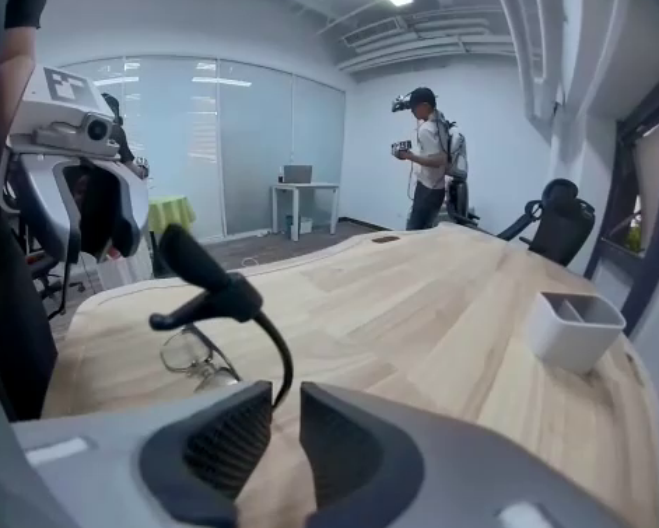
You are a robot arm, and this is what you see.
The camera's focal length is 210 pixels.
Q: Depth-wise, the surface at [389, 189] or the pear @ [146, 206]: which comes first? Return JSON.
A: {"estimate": null}
Q: At which pixel can you see any lenses, and how far away, in meters? Return JSON.
A: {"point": [190, 355], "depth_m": 0.17}
